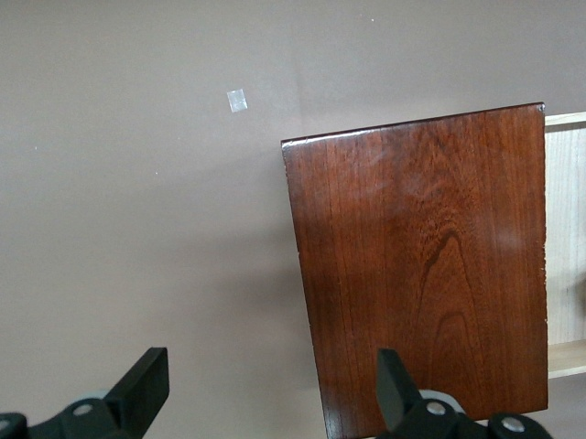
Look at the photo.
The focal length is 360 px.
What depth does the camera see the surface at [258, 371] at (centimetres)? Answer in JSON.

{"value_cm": 61.4}

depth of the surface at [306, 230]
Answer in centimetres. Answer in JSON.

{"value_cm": 35.5}

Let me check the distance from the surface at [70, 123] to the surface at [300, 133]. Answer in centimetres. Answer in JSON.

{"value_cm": 34.7}

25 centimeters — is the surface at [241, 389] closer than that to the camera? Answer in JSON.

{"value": false}

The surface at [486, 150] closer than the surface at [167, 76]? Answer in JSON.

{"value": true}

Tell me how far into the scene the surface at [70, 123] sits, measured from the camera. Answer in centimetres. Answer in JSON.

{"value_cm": 53.0}

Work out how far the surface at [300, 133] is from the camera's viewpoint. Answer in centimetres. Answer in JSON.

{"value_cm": 54.1}

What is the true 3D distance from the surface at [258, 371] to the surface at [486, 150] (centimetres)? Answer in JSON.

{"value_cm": 49.4}

